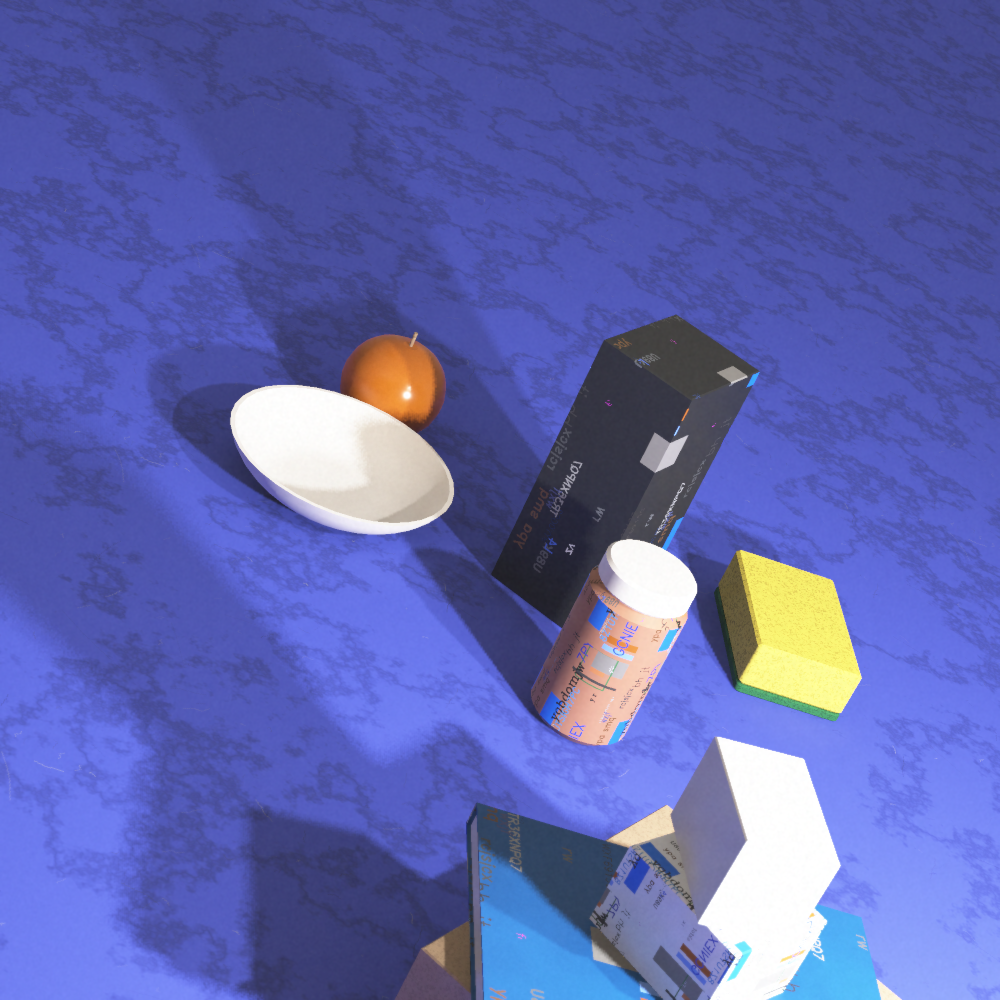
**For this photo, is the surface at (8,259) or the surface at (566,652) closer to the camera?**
surface at (566,652)

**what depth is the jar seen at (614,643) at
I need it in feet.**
4.1

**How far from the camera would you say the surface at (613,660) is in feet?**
4.1

